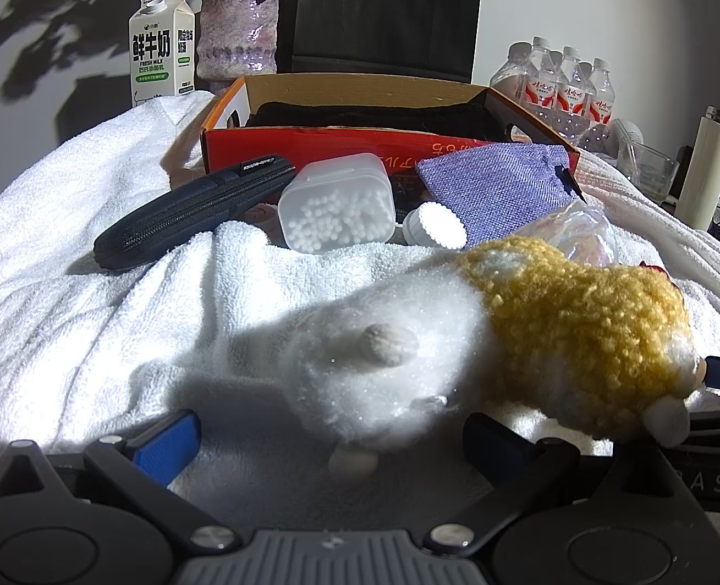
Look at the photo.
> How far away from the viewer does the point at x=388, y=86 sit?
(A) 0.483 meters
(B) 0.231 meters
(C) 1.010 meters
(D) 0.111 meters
A
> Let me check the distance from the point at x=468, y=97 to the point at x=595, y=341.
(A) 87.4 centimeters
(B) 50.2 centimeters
B
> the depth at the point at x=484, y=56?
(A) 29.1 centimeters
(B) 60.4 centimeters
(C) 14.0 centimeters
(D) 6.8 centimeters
B
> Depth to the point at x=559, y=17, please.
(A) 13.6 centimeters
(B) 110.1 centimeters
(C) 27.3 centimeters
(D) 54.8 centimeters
D
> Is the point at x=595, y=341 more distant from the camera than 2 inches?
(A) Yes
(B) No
A
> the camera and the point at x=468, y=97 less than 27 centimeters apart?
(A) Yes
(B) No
B
